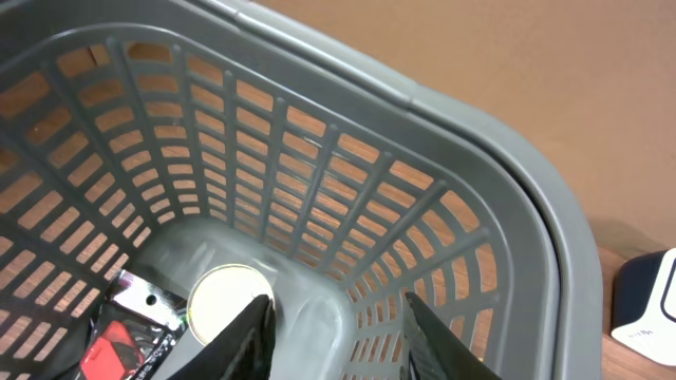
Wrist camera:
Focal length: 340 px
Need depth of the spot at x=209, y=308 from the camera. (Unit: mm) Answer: 331 millimetres
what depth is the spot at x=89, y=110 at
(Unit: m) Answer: 0.213 metres
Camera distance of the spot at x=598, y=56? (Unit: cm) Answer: 33.6 centimetres
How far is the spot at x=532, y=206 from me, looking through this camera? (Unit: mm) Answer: 158 millimetres
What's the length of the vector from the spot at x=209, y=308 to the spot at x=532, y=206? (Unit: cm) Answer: 29.6 centimetres
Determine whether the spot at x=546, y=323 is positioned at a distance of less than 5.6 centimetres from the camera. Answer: No
